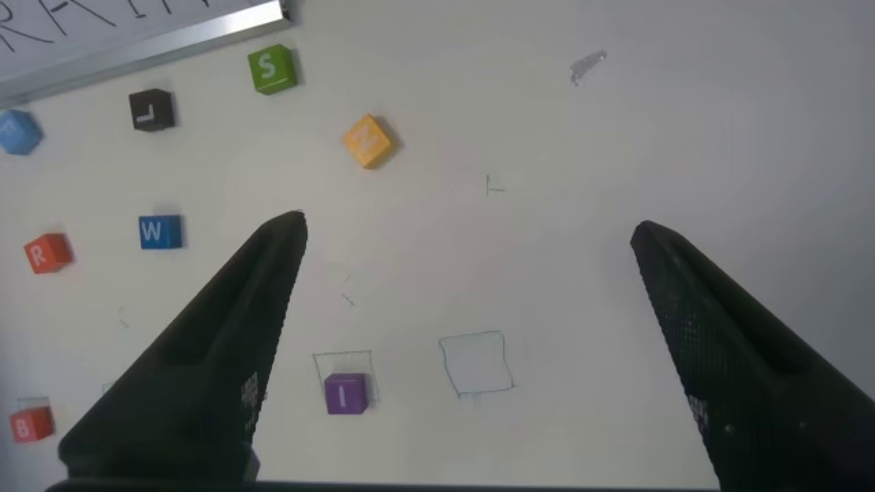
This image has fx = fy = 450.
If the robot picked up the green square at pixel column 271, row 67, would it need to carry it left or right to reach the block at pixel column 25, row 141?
left

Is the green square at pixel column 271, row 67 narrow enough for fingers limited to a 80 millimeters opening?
Yes.

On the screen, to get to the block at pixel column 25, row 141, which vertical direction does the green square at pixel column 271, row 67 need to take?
down

